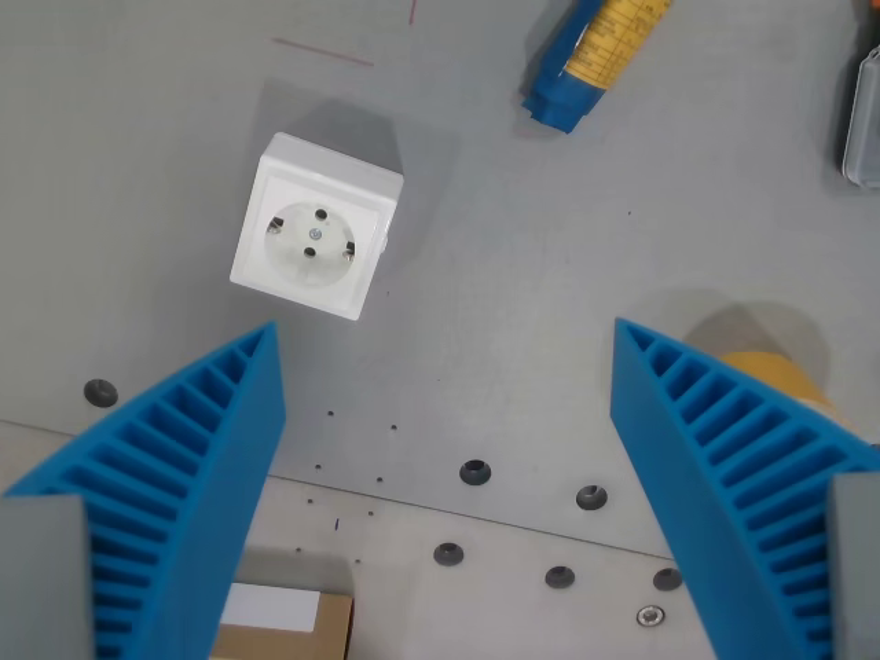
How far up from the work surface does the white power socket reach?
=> 2.0 inches
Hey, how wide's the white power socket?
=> 2.4 inches
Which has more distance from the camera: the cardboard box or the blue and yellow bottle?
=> the cardboard box
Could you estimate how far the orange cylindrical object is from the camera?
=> 16.7 inches
